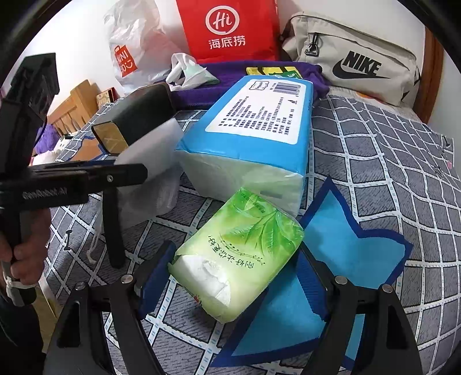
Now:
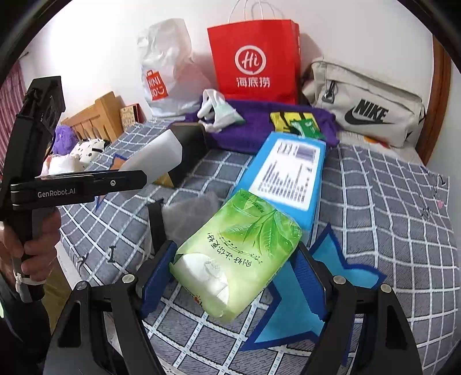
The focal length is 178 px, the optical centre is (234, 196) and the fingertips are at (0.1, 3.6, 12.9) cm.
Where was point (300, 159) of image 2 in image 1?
[280, 93]
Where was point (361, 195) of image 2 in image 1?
[365, 144]
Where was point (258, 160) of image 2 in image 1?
[223, 100]
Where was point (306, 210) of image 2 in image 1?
[294, 144]
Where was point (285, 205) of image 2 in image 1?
[260, 139]
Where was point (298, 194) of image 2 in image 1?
[279, 126]
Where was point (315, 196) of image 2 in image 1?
[305, 134]
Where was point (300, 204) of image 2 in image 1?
[284, 137]
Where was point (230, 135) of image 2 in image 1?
[198, 91]
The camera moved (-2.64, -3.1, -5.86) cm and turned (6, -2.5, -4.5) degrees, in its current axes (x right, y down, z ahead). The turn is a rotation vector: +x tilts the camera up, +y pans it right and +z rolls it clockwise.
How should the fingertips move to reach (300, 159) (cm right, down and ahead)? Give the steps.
In image 1: (280, 93)
Lens distortion: too large to triangulate
Depth ≈ 20.7 cm
Right of the camera ≈ 8.3 cm
Down from the camera ≈ -4.6 cm
Offset = (right, down, depth) - fingertips = (8.3, -4.6, 20.7) - (0.1, 3.6, 12.9) = (8.2, -8.2, 7.8) cm
Is that point where the fingertips would close? no
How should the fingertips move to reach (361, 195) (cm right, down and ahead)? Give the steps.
In image 1: (365, 144)
Lens distortion: too large to triangulate
Depth ≈ 21.8 cm
Right of the camera ≈ 19.3 cm
Down from the camera ≈ -0.1 cm
Offset = (right, down, depth) - fingertips = (19.3, -0.1, 21.8) - (0.1, 3.6, 12.9) = (19.2, -3.7, 8.9) cm
Is that point where the fingertips would close? no
